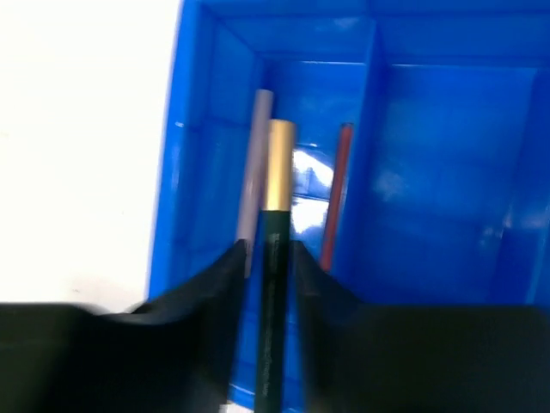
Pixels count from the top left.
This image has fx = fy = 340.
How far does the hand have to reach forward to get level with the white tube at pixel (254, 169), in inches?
Approx. 3.2 inches.
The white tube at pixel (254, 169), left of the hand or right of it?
Looks like left.
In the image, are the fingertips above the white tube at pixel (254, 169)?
No.
